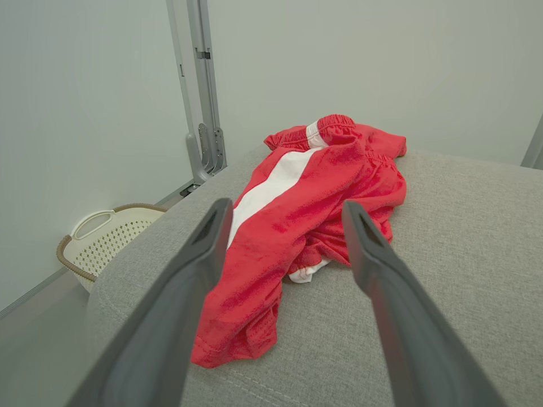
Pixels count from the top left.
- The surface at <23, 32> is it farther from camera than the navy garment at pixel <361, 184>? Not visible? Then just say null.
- null
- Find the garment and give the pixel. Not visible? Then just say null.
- <307, 210>
